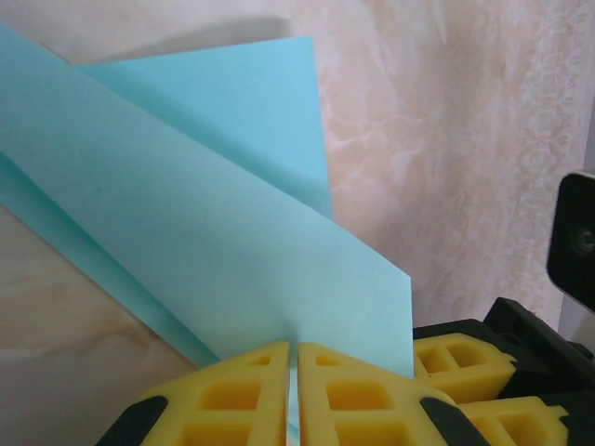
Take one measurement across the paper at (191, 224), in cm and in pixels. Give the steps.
True size ≈ 3.1 cm
Opposite edges: (150, 294), (229, 161)
Size in pixels = √((229 − 150)² + (294 − 161)²) = 155 px
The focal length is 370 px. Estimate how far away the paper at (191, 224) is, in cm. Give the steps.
Distance from the camera = focal length × true size ÷ size in pixels = 370 × 3.1 ÷ 155 = 7.4 cm
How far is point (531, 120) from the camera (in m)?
0.274
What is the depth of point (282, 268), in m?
0.082
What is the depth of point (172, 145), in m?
0.069
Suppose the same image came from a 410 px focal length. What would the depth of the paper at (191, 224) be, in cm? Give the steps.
Distance from the camera = focal length × true size ÷ size in pixels = 410 × 3.1 ÷ 155 = 8.2 cm
